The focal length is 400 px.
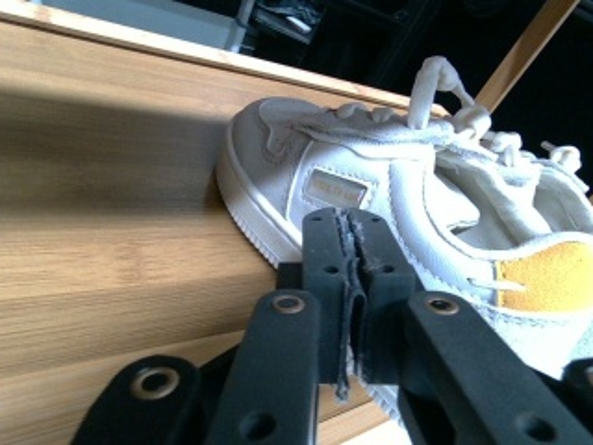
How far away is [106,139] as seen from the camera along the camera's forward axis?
0.168 m

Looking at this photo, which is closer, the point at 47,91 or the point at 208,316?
the point at 208,316

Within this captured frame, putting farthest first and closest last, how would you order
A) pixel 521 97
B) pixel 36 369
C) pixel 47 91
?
1. pixel 521 97
2. pixel 47 91
3. pixel 36 369

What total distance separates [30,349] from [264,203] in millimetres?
77

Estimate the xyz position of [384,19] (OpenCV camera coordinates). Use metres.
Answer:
(0.295, -0.680, 1.334)

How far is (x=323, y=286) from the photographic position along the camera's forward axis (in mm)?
79

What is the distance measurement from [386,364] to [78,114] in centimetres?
16.1

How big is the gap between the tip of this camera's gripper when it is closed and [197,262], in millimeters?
56

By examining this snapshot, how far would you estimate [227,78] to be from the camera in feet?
0.845

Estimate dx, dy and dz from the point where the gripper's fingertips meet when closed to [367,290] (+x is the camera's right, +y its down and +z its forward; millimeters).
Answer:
(1, 6, -36)

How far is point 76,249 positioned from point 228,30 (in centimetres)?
178.3

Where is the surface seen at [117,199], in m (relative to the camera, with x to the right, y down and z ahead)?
(-0.065, -0.008, 0.147)

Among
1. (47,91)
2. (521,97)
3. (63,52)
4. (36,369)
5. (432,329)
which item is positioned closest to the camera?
(432,329)

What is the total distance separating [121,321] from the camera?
0.114 meters

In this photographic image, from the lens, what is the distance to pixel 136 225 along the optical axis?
14.2 centimetres

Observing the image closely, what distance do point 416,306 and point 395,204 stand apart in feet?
0.168

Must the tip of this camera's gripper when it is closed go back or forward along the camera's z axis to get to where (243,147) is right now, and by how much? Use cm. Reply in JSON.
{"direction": "forward", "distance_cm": 4.1}

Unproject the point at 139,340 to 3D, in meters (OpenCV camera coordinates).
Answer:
(-0.043, 0.033, 0.112)

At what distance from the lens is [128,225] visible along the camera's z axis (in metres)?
0.141

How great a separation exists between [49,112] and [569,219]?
207 millimetres

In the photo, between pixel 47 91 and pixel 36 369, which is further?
pixel 47 91

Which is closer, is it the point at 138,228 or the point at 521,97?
the point at 138,228

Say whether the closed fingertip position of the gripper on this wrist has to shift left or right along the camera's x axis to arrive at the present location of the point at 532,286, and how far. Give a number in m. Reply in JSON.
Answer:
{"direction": "right", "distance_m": 0.062}

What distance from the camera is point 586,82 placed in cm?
95.7

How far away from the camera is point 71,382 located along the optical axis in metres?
0.097

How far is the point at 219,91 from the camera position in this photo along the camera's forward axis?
241 mm

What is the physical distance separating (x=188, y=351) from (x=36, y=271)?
0.048 meters
